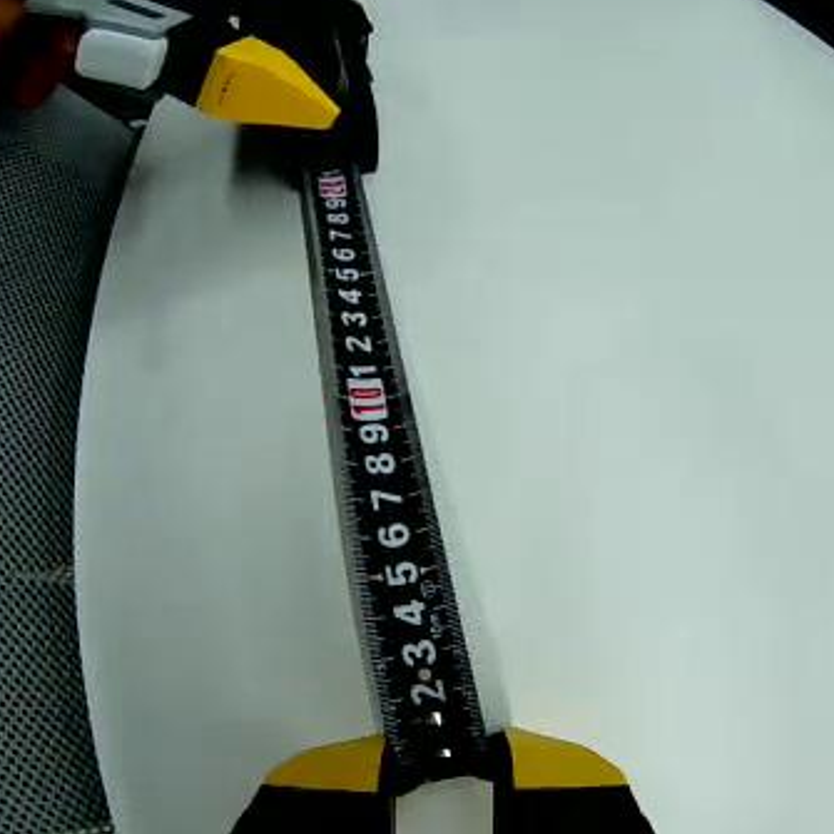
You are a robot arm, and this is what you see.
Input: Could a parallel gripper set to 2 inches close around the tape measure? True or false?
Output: true
